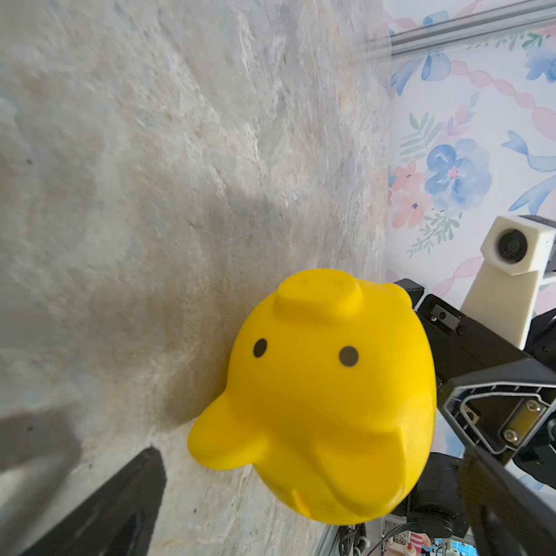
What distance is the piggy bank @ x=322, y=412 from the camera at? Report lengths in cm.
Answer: 10.5 cm
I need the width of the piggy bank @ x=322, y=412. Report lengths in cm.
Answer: 8.4 cm
